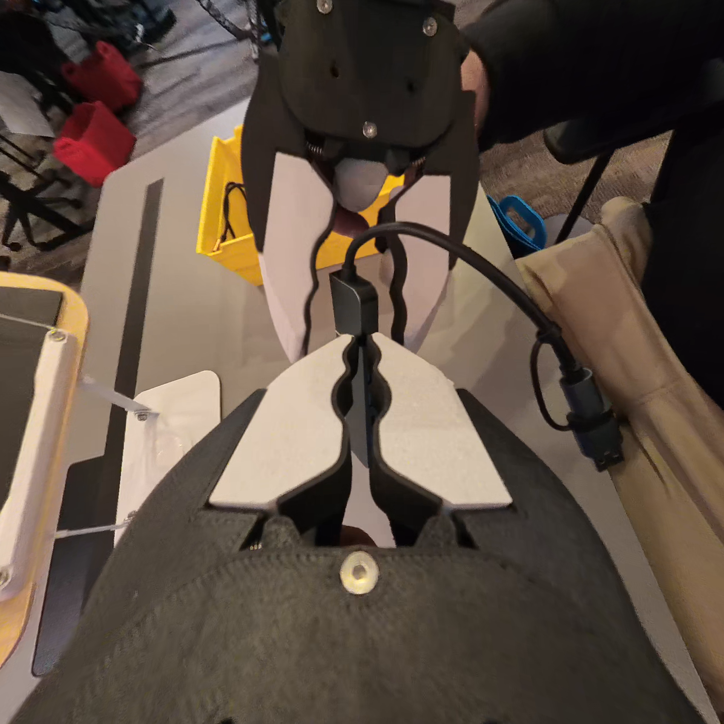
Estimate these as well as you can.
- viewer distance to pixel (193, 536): 5.8 centimetres
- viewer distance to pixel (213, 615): 4.4 centimetres
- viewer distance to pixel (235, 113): 64.6 centimetres
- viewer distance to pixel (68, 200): 216.3 centimetres
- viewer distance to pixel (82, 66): 236.1 centimetres
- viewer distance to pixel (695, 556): 24.3 centimetres
